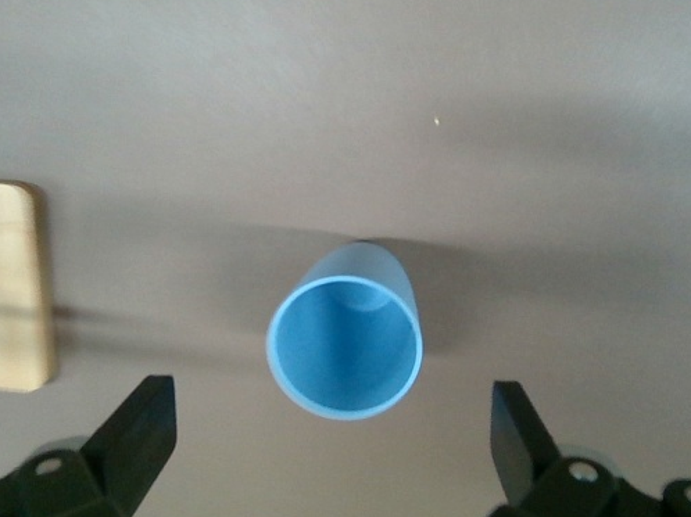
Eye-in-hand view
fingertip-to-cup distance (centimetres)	19.1
